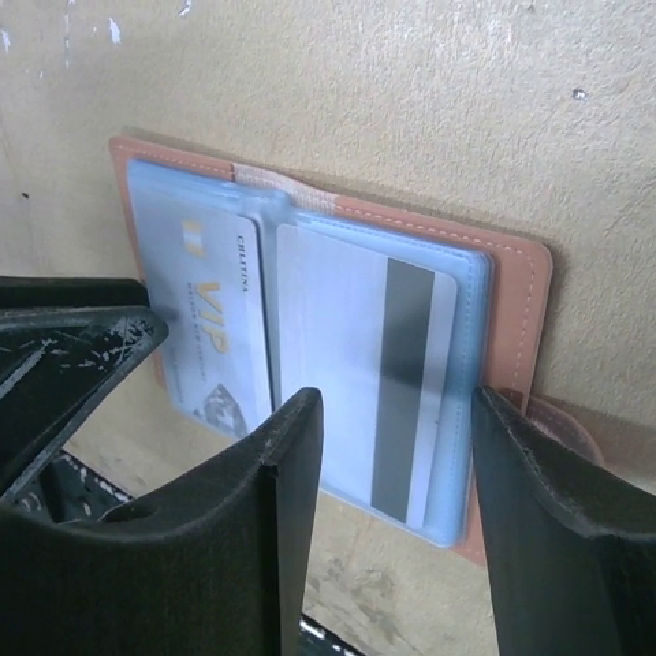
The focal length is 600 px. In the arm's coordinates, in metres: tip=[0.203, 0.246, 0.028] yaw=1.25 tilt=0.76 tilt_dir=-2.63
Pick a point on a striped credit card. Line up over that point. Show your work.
Striped credit card: at (364, 304)
Where the gripper would land: (416, 383)
Offset right in the image ≈ -0.016 m
Offset up in the image ≈ 0.020 m
Image right, in the arm's axes = (cos(yaw), sin(yaw)) = (cos(1.25), sin(1.25)) = (0.315, 0.949)
Image up, in the arm's axes = (-sin(yaw), cos(yaw)) = (-0.949, 0.315)
Move = offset right × image right + offset up × image up = -0.016 × (0.315, 0.949) + 0.020 × (-0.949, 0.315) = (-0.024, -0.009) m
New position = tip + move = (0.203, 0.246) + (-0.024, -0.009) = (0.179, 0.237) m
Distance to move = √((-0.024)² + (-0.009)²) = 0.026 m
Lined up before the move (within 0.02 m)? 0.026 ≥ 0.02, so no
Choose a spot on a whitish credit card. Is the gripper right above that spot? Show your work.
Whitish credit card: at (196, 239)
Where the gripper would land: (416, 383)
Offset right in the image ≈ -0.078 m
Offset up in the image ≈ 0.029 m
Image right, in the arm's axes = (cos(yaw), sin(yaw)) = (cos(1.25), sin(1.25)) = (0.315, 0.949)
Image up, in the arm's axes = (-sin(yaw), cos(yaw)) = (-0.949, 0.315)
Move = offset right × image right + offset up × image up = -0.078 × (0.315, 0.949) + 0.029 × (-0.949, 0.315) = (-0.052, -0.065) m
New position = tip + move = (0.203, 0.246) + (-0.052, -0.065) = (0.151, 0.181) m
Distance to move = √((-0.052)² + (-0.065)²) = 0.083 m
Lined up (within 0.02 m)? 0.083 ≥ 0.02, so no
